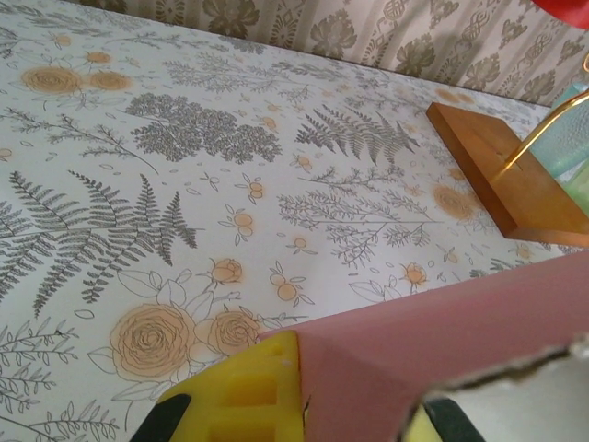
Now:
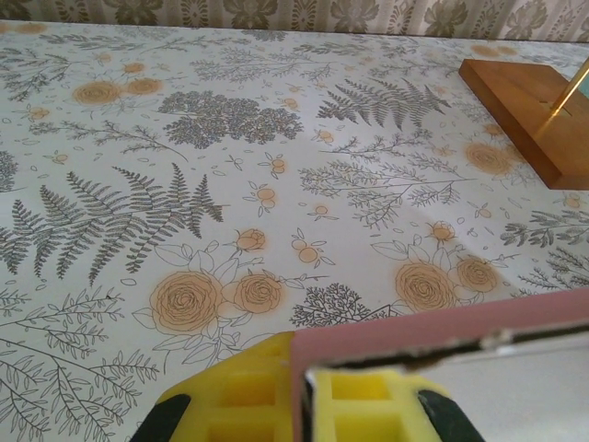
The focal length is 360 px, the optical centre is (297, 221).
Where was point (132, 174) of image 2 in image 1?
[93, 182]
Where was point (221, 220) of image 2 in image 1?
[194, 246]
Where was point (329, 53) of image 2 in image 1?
[307, 75]
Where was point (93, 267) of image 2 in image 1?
[40, 293]
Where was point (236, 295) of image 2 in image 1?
[210, 334]
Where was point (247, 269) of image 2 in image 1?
[222, 305]
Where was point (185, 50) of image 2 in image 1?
[157, 47]
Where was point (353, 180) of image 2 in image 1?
[332, 212]
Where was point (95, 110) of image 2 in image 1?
[49, 100]
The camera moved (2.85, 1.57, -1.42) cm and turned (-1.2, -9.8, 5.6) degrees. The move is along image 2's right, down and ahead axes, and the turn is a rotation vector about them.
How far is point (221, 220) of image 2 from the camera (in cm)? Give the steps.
In image 1: (194, 246)
Lens distortion: small
Corrected for the turn = (194, 246) rotated by (1.2, 9.8, -5.6) degrees = (261, 244)
Shift in x = 261 − 221 = 40 px
Pixels from centre = 261 − 297 = -36 px
Depth = (focal length × move right − pixels from centre × move ahead) / shift = (360 × 2.85 − (-36) × (-1.42)) / 40 = (1026 − 51.12) / 40 = 974.88 / 40 = 24.4 cm
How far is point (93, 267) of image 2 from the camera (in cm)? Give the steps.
In image 1: (40, 293)
Lens distortion: small
Corrected for the turn = (40, 293) rotated by (1.2, 9.8, -5.6) degrees = (131, 298)
Shift in x = 131 − 93 = 38 px
Pixels from centre = 131 − 297 = -166 px
Depth = (focal length × move right − pixels from centre × move ahead) / shift = (360 × 2.85 − (-166) × (-1.42)) / 38 = (1026 − 235.72) / 38 = 790.28 / 38 = 20.8 cm
